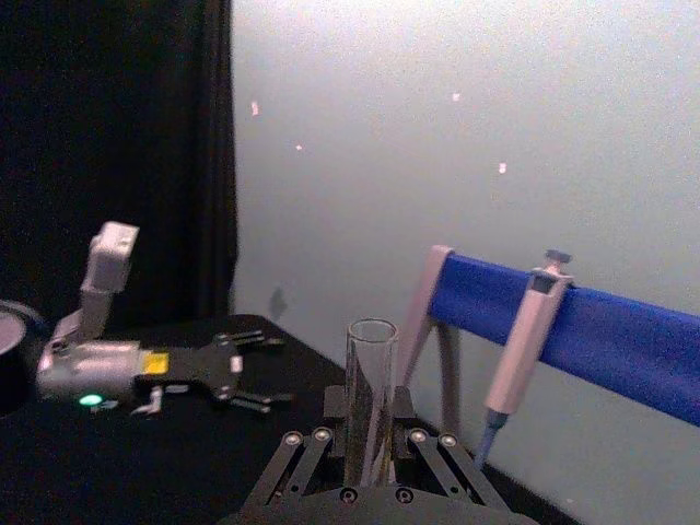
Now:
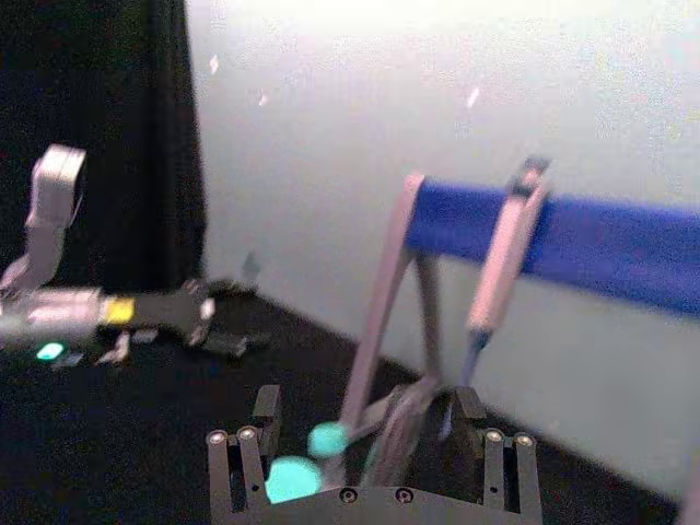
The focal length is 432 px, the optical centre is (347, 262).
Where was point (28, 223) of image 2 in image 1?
[83, 289]
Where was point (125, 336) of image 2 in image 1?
[158, 390]
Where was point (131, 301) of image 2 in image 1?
[166, 355]
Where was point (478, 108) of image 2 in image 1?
[505, 182]
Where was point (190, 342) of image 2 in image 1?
[219, 397]
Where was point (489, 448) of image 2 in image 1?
on the gripper
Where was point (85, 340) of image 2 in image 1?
[123, 391]
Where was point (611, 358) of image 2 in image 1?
[631, 440]
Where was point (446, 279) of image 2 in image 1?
[467, 341]
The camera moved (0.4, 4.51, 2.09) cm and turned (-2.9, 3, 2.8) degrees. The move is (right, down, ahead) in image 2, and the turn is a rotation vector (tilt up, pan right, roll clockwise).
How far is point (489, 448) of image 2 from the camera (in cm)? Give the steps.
In image 1: it moves with the camera, so can't triangulate
Depth by eye ≈ 13.2 cm
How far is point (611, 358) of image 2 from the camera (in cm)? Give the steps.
In image 1: (631, 440)
Lens distortion: small
Without the rotation = (631, 440) rotated by (2.9, -3, -2.8) degrees = (602, 397)
Shift in y = 397 - 358 = 39 px
Pixels from centre = 397 - 262 = 135 px
Depth = (focal length × move down - pixels from centre × move ahead) / shift = (432 × 4.51 - 135 × 2.09) / 39 = (1948.32 - 282.15) / 39 = 1666.17 / 39 = 42.7 cm
